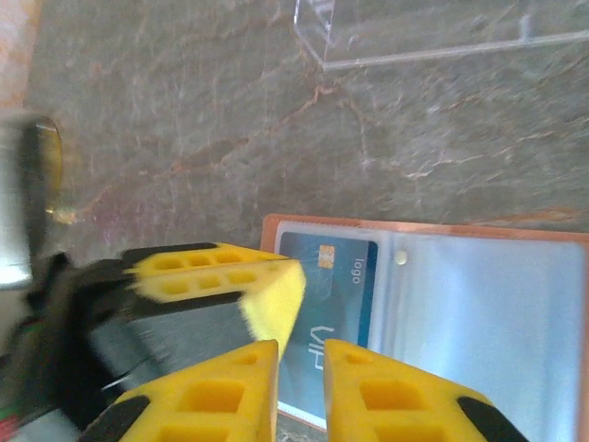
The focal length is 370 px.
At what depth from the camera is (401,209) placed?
17.3cm

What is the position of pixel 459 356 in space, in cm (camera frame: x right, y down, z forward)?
(6.8, 5.6, 15.0)

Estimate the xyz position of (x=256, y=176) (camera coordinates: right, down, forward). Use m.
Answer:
(-0.023, -0.027, 0.228)

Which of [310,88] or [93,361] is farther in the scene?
[310,88]

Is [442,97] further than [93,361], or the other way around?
[442,97]

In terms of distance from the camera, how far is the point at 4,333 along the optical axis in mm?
127

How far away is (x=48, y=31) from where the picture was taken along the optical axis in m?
0.440

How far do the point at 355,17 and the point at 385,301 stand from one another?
150 millimetres

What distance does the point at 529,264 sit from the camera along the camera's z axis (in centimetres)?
14.0

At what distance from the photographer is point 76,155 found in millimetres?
367

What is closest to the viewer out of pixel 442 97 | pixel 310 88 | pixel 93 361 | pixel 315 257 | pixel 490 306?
pixel 93 361

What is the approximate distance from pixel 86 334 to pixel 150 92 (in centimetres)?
24.0

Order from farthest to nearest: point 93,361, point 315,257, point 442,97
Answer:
point 315,257 → point 442,97 → point 93,361

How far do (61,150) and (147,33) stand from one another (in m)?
0.161

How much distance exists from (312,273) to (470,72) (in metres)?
0.119

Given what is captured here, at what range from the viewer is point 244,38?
0.246 metres

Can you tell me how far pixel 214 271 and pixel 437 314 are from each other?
0.095 m

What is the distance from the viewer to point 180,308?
0.117 metres

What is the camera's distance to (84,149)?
0.358 metres

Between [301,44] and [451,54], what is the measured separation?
8.9cm

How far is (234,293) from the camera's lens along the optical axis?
0.415 ft

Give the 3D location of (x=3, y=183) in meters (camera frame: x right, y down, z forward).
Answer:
(-0.070, -0.009, 0.090)
